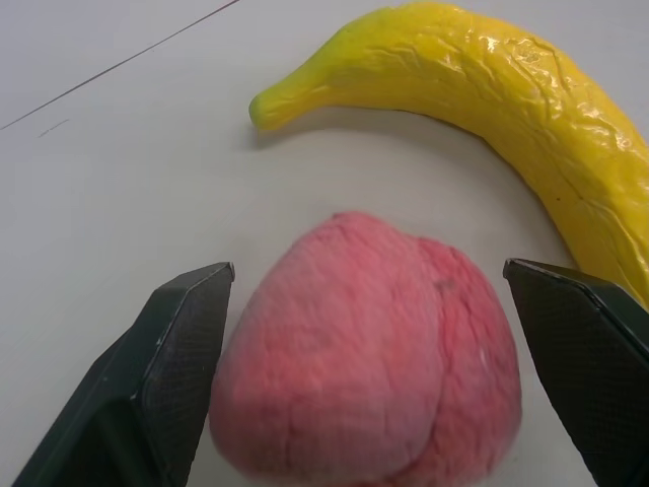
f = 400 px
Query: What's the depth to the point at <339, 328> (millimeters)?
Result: ~66mm
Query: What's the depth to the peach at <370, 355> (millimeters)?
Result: ~64mm
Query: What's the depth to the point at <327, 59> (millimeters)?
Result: ~129mm
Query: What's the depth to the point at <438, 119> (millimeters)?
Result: ~136mm
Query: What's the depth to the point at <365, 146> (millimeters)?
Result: ~135mm
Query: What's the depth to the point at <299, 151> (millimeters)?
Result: ~137mm
